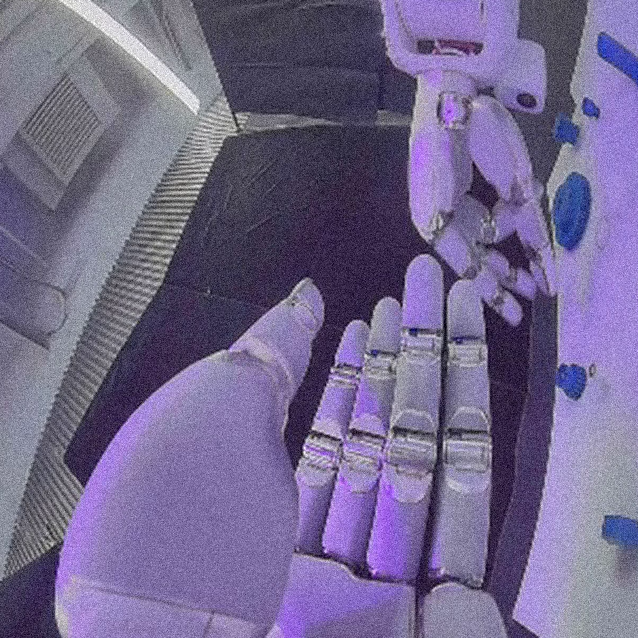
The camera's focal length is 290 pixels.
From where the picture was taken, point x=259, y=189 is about 114.6 centimetres away.
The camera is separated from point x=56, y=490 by 78.1 centimetres.
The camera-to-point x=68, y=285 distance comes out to 129.9 centimetres.
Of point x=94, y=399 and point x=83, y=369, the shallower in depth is point x=94, y=399.
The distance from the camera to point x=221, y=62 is 116.5 centimetres.
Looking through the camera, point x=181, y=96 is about 168.9 centimetres away.
